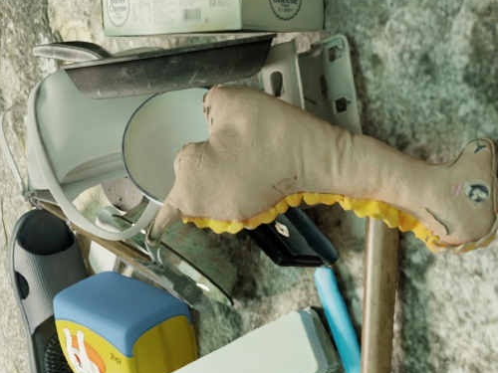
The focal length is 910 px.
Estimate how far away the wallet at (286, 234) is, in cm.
85.0
